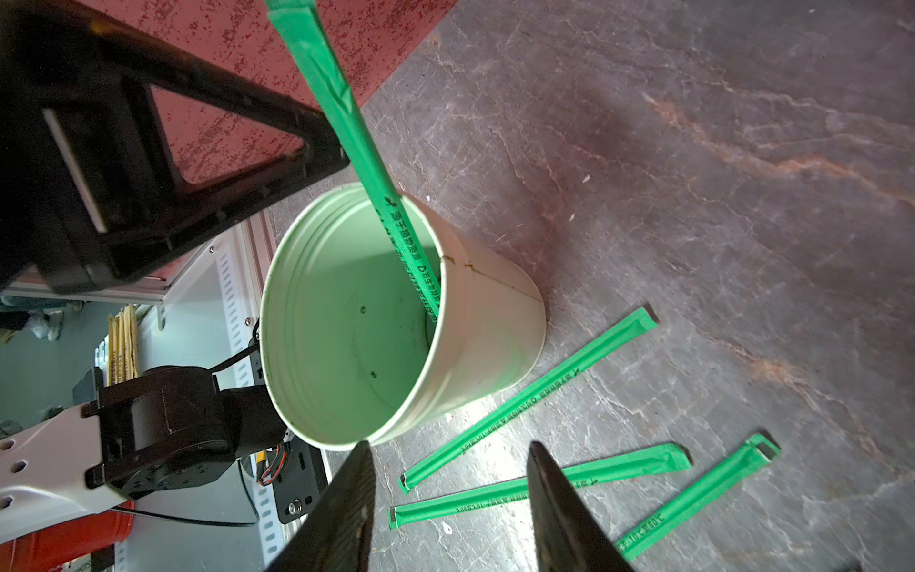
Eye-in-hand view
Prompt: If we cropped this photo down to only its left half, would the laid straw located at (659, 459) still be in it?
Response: No.

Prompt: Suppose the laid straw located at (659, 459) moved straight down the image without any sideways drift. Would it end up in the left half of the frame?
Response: No.

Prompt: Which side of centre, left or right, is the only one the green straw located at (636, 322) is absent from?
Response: Left.

